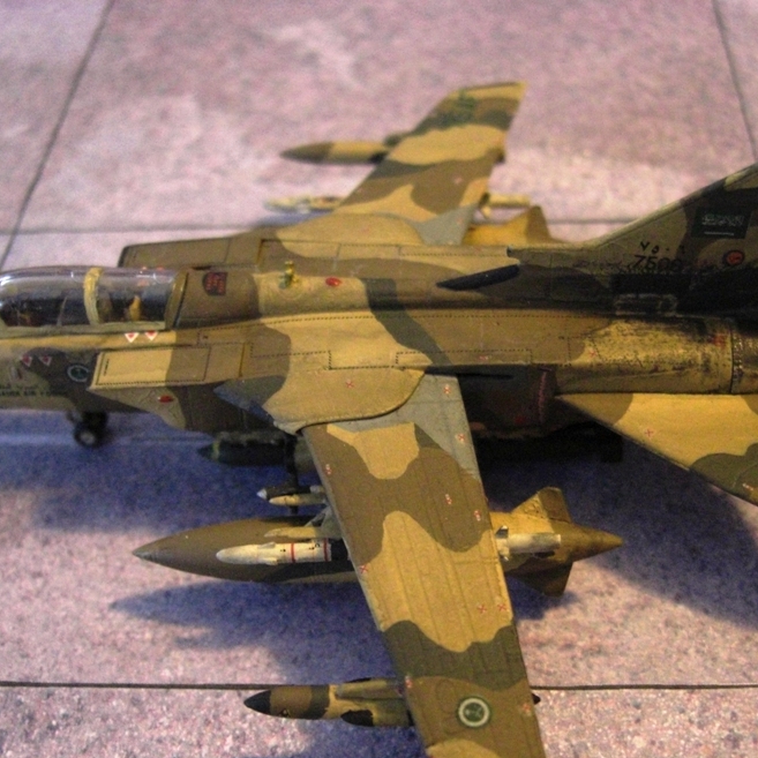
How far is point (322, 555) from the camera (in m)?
0.222
